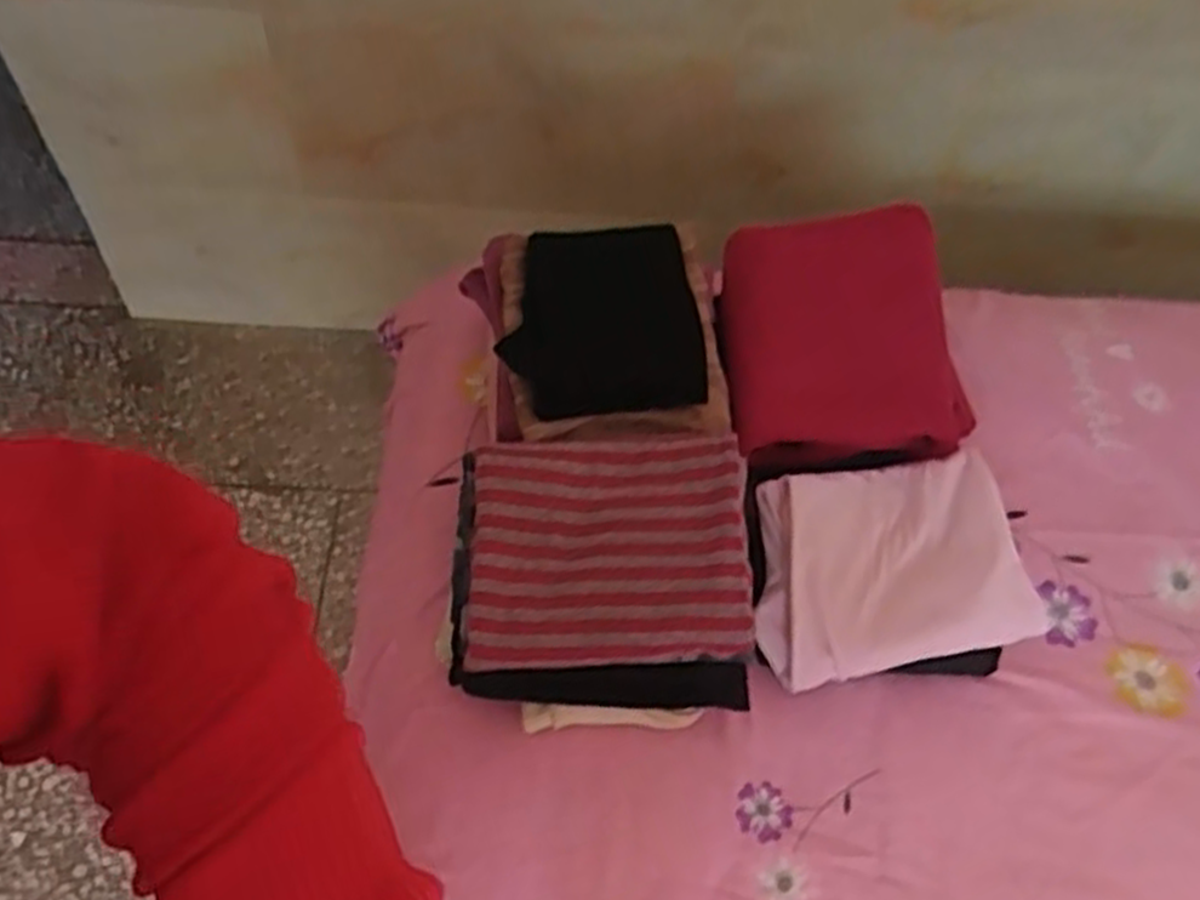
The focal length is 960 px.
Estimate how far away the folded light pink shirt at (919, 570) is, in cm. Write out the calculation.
Endpoints: (755, 637), (1028, 574)
Real size: about 23.6 cm
Size in the image = sqrt((1028 - 755)^2 + (637 - 574)^2) = 280 px
Distance from the camera = focal length * real size / size in the image = 960 * 23.6 / 280 = 80.9 cm
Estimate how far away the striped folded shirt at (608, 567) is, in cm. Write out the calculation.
Endpoints: (468, 549), (747, 549)
Real size: about 21.4 cm
Size in the image = 747 - 468 = 279 px
Distance from the camera = focal length * real size / size in the image = 960 * 21.4 / 279 = 73.6 cm
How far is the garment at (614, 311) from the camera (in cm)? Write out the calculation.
Endpoints: (495, 348), (705, 348)
Real size: about 18.6 cm
Size in the image = 705 - 495 = 210 px
Distance from the camera = focal length * real size / size in the image = 960 * 18.6 / 210 = 85.0 cm
